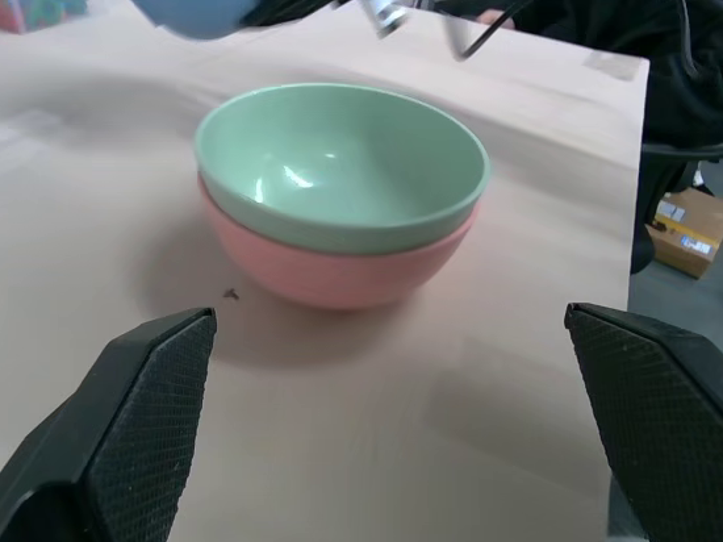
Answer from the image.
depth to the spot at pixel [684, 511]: 69 millimeters.
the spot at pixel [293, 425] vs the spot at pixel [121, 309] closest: The spot at pixel [293, 425].
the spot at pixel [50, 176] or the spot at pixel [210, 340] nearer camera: The spot at pixel [210, 340].
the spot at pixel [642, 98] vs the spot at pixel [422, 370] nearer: The spot at pixel [422, 370].
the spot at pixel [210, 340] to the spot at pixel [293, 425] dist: 121 millimeters.
